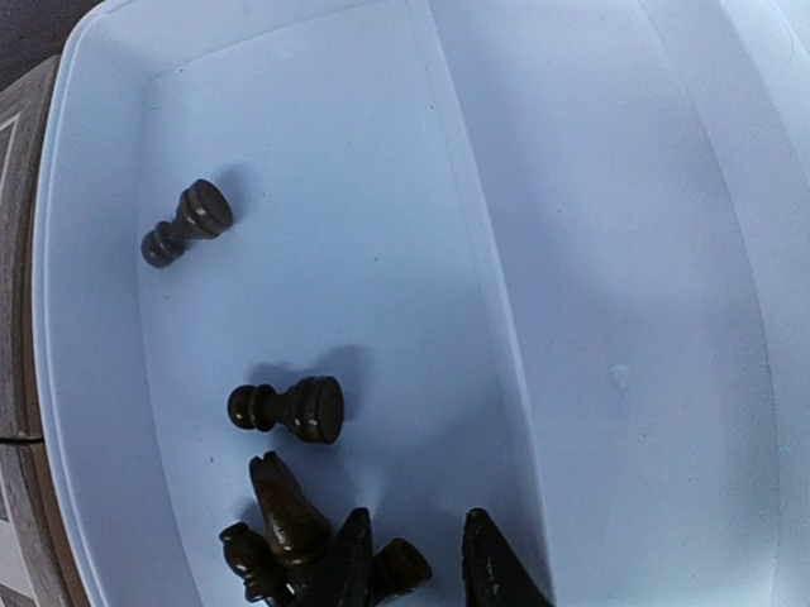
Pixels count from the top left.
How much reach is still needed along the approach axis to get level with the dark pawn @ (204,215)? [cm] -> 3.7 centimeters
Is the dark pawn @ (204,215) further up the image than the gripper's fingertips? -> yes
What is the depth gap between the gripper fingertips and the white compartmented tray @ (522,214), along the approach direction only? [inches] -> 1.7 inches
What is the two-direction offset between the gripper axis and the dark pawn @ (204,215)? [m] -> 0.054 meters to the left, 0.067 meters up
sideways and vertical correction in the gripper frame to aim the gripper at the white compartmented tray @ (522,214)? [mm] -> 26 millimeters to the right, 65 millimeters up
